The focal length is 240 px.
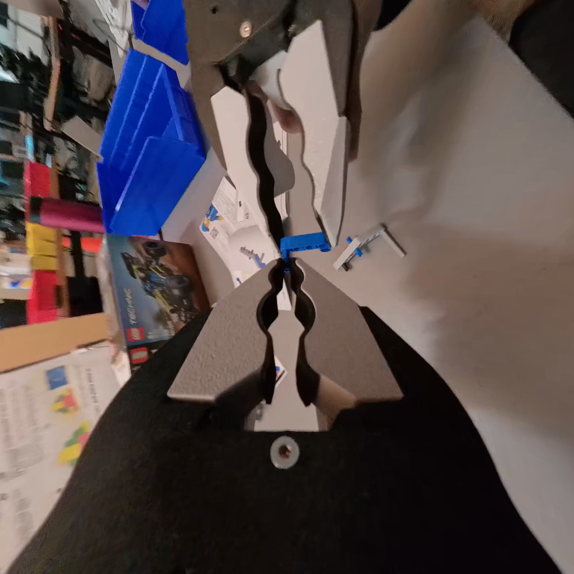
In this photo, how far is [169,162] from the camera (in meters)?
0.422

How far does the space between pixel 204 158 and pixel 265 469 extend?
0.505 m

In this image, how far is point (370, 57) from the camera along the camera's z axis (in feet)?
0.811

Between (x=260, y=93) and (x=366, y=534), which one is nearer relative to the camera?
(x=366, y=534)

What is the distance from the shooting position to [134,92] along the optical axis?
1.557 ft

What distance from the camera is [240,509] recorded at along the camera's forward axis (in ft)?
0.139

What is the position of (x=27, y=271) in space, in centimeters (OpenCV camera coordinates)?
(-183.9, -11.1, 170.6)

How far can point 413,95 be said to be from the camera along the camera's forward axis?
221 millimetres

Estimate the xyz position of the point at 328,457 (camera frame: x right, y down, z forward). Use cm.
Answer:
(0.9, 3.5, 4.9)

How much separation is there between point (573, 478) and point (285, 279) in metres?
0.262

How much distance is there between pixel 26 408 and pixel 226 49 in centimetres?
50.6

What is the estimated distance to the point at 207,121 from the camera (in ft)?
0.486

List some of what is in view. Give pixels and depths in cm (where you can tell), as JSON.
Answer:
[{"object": "small blue pin", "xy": [286, 262]}, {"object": "blue bins", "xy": [149, 155], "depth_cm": 39.3}]

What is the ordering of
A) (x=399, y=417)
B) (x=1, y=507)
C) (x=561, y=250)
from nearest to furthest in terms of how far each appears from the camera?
(x=399, y=417) → (x=561, y=250) → (x=1, y=507)

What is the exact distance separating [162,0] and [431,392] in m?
0.713

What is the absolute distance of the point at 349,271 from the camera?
10.33 inches

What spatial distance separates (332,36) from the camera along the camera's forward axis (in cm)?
10.7

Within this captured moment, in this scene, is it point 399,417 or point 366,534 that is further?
point 399,417
